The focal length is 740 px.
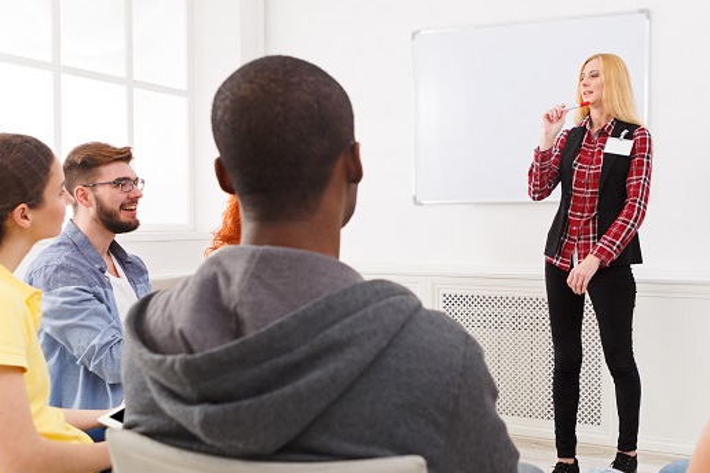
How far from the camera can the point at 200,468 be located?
789 mm

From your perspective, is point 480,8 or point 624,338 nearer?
point 624,338

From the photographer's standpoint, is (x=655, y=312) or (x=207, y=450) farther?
(x=655, y=312)

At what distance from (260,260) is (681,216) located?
114 inches

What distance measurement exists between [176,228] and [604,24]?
2.57m

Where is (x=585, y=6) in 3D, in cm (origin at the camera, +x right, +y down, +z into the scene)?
(110, -110, 346)

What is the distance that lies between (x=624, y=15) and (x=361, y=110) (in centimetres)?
146

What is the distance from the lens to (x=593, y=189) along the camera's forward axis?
109 inches

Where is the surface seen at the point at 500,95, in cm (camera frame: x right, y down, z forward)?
(73, -71, 368)

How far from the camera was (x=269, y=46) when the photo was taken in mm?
4431

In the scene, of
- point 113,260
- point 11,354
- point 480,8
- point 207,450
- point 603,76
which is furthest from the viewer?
point 480,8

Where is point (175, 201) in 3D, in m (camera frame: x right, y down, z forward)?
(-1.03, -0.20, 4.40)

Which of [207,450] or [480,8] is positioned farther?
[480,8]

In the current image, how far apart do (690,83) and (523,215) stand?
984 millimetres

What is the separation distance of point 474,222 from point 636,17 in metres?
1.25

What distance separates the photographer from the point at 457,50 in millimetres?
3769

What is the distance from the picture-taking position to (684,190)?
3.26 metres

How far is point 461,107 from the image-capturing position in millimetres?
3781

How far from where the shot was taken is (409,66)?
3945mm

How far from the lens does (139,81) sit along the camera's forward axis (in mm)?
4140

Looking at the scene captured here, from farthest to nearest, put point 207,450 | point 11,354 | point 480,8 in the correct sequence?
point 480,8 > point 11,354 > point 207,450

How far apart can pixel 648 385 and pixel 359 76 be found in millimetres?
2210

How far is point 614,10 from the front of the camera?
11.1ft
